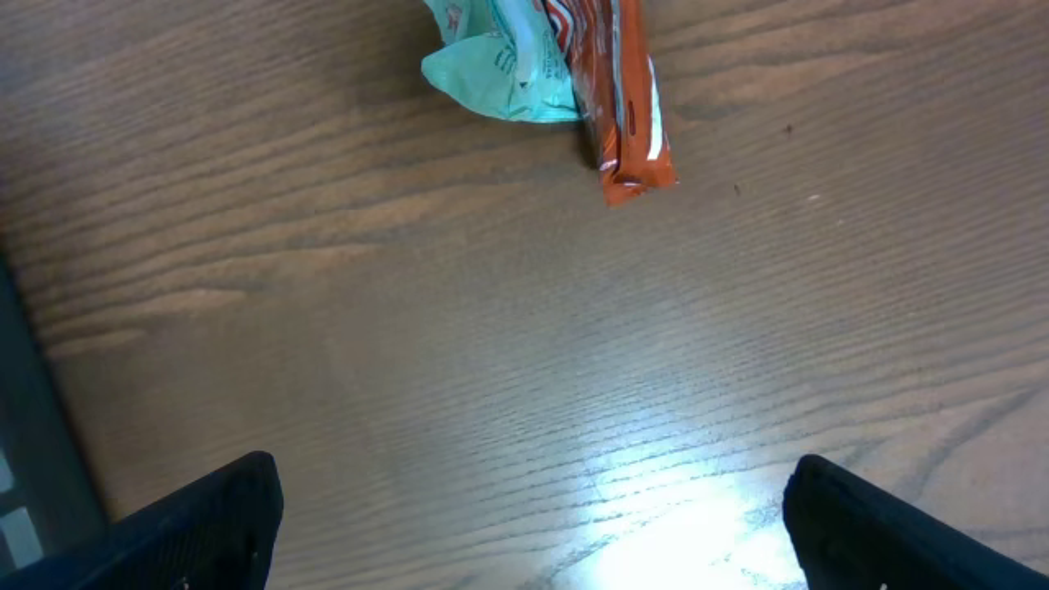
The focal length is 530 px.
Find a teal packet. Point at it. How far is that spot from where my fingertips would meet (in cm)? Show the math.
Where the fingertips would meet: pixel (522, 484), depth ≈ 9.5 cm
Teal packet: pixel (497, 68), depth ≈ 22.4 cm
Forward = object depth - fingertip depth = 22.4 - 9.5 = 12.9 cm
Right of the fingertips ≈ -1.2 cm
Down from the fingertips ≈ -13.0 cm
Distance = √(forward² + right² + down²) = √(12.9² + (-1.2)² + (-13.0)²) = 18.4 cm
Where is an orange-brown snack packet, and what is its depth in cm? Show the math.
Position in the image: (599, 27)
Edges: (577, 103), (654, 79)
Apparent span = √((654 - 577)² + (103 - 79)²) = 81 px
True span ≈ 3.5 cm
Distance from the camera = focal length × true span / apparent span = 530 × 3.5 / 81 = 22.9 cm
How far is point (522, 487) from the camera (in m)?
0.277
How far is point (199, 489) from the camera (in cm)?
7.9
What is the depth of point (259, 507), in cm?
9.4
